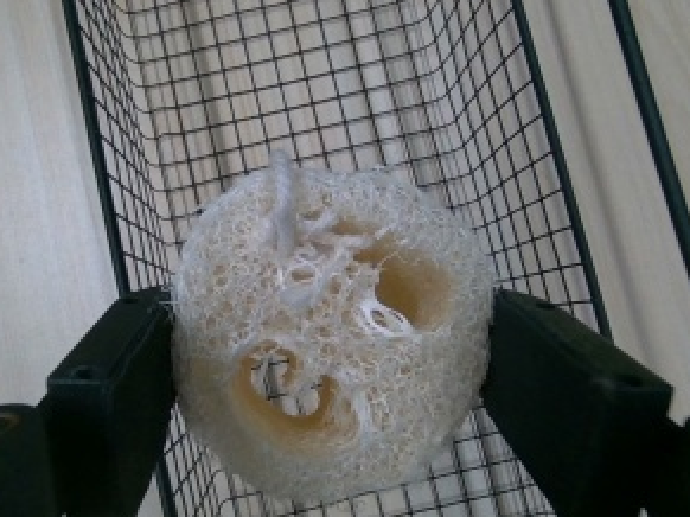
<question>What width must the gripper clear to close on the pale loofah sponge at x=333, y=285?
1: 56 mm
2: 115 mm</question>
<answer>1</answer>
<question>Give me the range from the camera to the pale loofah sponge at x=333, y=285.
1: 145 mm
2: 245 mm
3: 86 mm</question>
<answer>3</answer>
